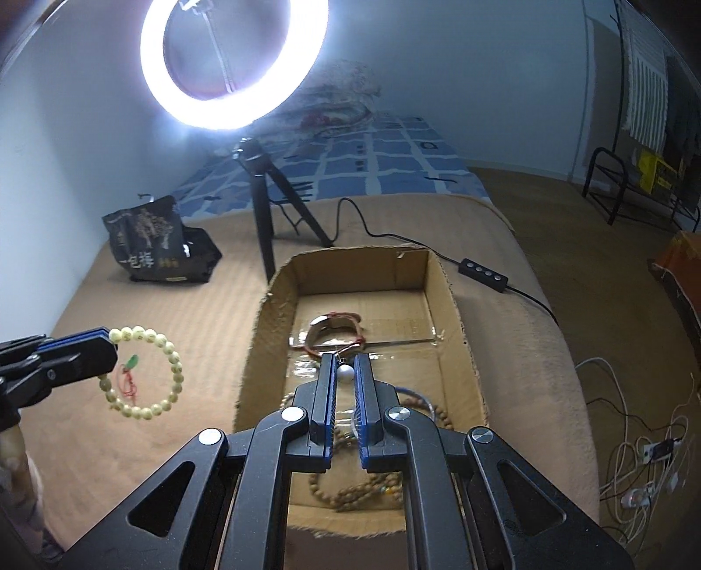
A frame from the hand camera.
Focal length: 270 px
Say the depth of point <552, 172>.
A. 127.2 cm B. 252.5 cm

A. 127.2 cm

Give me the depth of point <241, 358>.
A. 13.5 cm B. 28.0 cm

B. 28.0 cm

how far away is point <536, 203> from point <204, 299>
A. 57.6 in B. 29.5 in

A. 57.6 in

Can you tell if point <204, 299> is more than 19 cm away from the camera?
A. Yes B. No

A. Yes

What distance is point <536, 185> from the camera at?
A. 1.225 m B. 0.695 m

A. 1.225 m

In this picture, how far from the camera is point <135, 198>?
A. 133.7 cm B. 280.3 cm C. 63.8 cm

C. 63.8 cm

